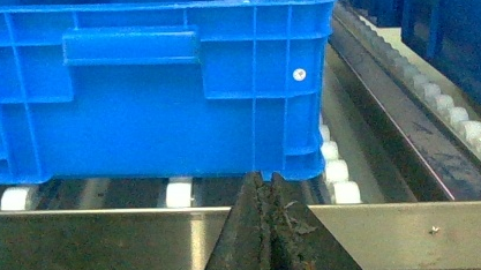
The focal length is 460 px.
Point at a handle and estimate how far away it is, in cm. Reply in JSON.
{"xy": [127, 44], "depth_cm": 34.8}
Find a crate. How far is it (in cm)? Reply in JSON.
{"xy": [183, 52], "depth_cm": 34.9}
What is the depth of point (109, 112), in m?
0.388
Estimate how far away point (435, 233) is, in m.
0.355
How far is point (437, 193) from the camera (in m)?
0.378
